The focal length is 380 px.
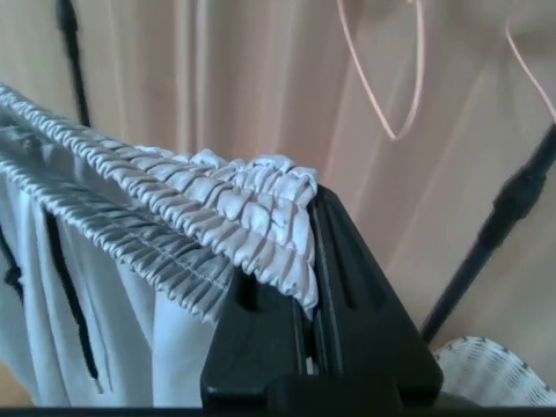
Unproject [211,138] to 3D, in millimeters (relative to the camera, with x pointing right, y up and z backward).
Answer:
(-135, 143, -767)

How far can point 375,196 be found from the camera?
0.721 metres

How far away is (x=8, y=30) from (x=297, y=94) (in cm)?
65.2

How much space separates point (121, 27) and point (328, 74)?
38.0 centimetres

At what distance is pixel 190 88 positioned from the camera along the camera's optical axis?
0.734 metres

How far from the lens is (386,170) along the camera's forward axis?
0.680m

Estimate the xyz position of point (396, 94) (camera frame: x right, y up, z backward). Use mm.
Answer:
(185, 178, -594)

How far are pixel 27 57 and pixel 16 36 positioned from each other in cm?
4.6

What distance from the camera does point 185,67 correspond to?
2.329 ft

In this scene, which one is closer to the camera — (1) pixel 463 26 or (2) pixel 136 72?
(1) pixel 463 26

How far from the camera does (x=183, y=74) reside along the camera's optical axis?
0.723 m

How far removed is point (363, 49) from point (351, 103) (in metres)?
0.088

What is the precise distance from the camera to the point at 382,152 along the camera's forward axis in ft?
2.176

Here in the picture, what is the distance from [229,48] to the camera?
0.633 m

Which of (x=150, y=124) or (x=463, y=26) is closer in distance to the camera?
(x=463, y=26)

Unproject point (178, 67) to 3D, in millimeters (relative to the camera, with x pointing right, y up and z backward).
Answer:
(-189, 269, -717)

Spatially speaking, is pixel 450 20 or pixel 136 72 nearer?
pixel 450 20

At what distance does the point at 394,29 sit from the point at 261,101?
255 millimetres

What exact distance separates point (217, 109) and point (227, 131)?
4.8 centimetres

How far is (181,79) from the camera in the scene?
2.398 feet

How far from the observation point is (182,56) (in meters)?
0.701
